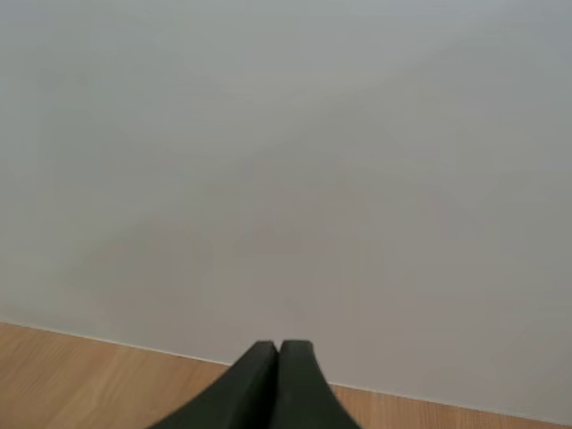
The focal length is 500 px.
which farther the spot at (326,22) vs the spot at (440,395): the spot at (440,395)
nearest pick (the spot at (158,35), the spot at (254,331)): the spot at (158,35)
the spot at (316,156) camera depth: 41.8 centimeters
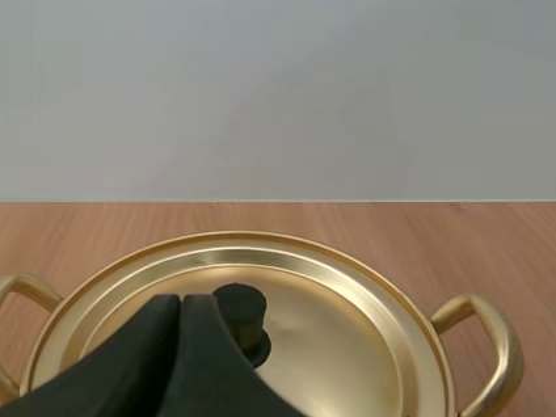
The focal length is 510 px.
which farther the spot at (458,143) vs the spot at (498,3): the spot at (458,143)
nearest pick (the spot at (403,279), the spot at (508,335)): the spot at (508,335)
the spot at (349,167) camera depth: 43.7 centimeters
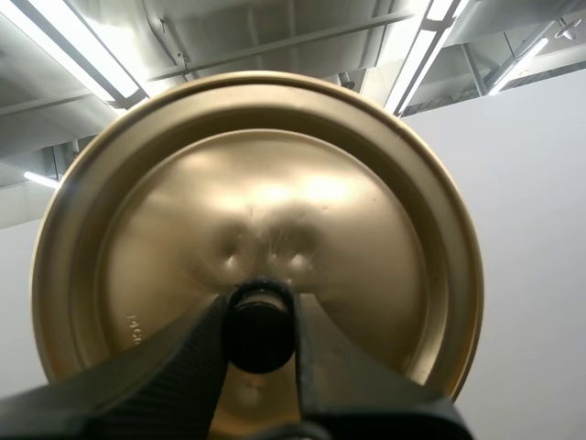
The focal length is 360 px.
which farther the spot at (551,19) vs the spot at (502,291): the spot at (551,19)
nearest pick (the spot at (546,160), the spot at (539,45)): the spot at (546,160)
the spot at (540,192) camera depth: 51.4 centimeters
